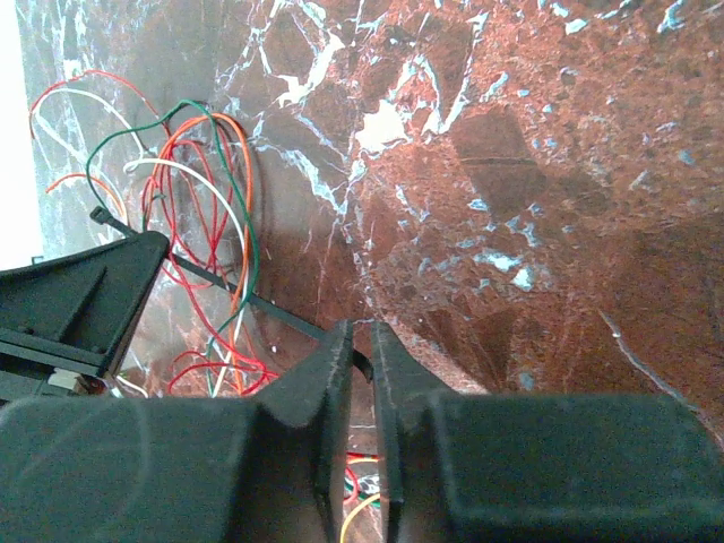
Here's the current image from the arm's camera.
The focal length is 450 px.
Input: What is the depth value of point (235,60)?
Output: 20.5 centimetres.
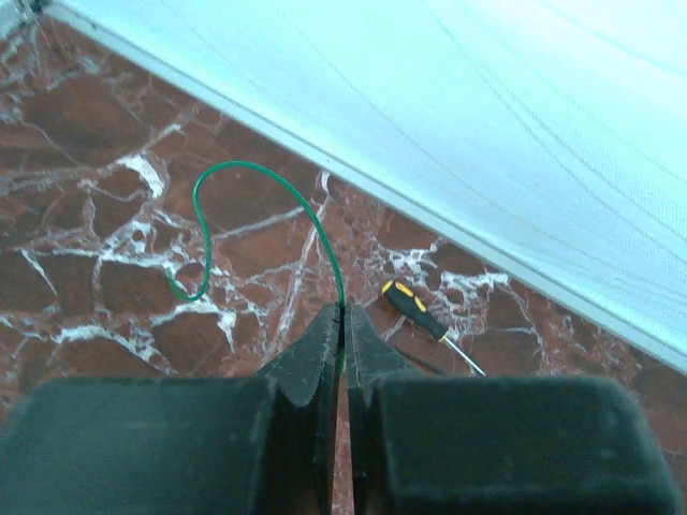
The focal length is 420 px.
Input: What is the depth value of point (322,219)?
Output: 48.4 centimetres.
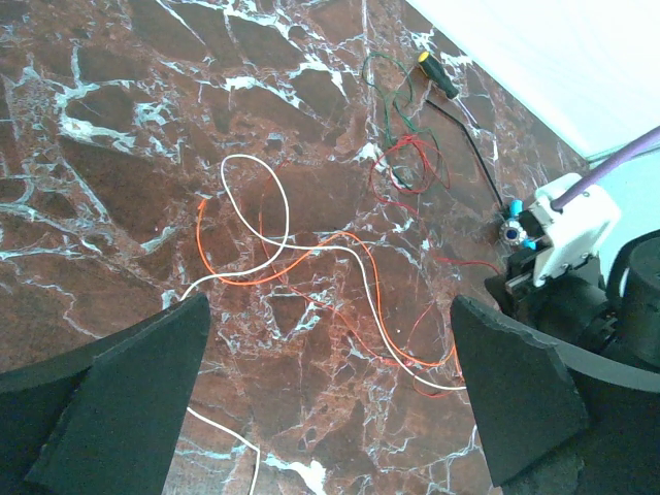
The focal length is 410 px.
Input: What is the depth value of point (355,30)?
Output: 51.1 centimetres.
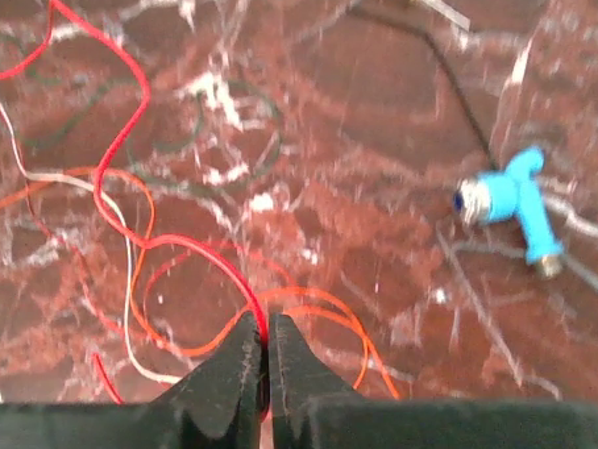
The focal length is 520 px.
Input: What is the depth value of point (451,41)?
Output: 50.2 centimetres.
